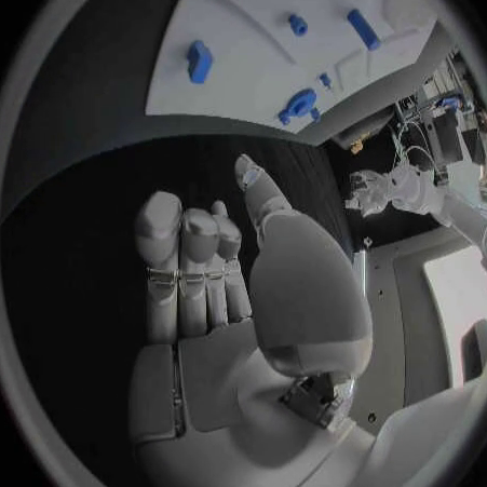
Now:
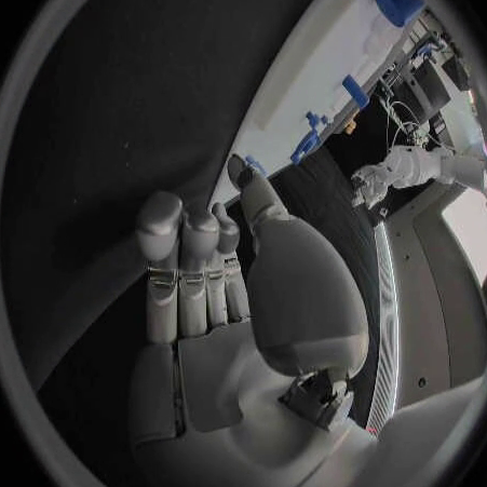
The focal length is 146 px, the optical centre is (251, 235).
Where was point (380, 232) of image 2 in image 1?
[360, 259]
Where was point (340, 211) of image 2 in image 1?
[326, 221]
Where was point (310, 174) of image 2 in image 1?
[303, 171]
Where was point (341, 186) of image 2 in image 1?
[333, 199]
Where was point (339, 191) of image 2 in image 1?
[330, 203]
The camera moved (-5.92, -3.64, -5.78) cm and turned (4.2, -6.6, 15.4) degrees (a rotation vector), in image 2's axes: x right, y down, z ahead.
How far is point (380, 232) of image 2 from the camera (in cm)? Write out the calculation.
Match in image 1: (360, 259)
Lens distortion: too large to triangulate
Depth: about 220.8 cm
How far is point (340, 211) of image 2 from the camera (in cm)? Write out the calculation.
Match in image 1: (326, 221)
Lens distortion: too large to triangulate
Depth: about 154.3 cm
